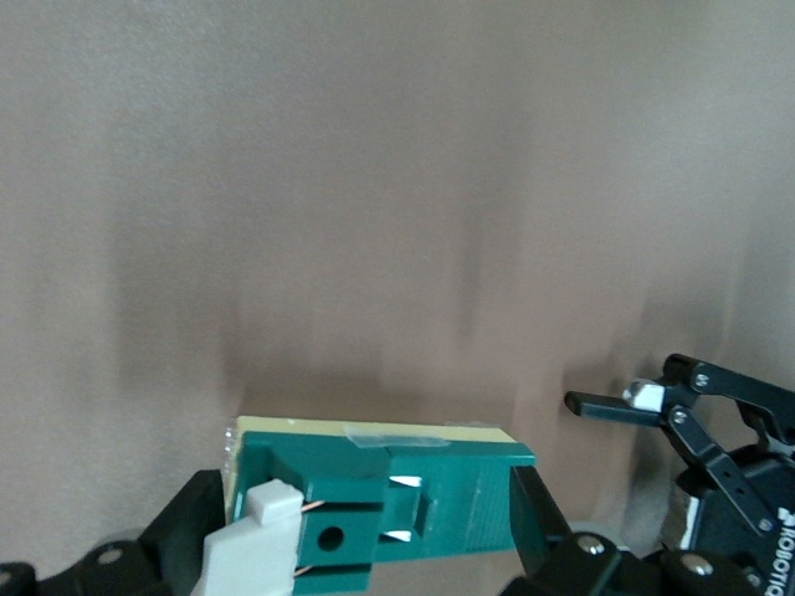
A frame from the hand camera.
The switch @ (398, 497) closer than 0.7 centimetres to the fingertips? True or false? false
